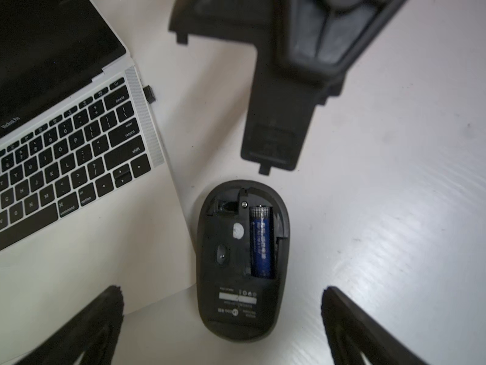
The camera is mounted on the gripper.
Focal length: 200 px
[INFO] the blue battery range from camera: 5 inches
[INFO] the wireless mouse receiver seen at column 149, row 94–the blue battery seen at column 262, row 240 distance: 6 inches
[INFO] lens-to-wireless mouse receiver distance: 8 inches
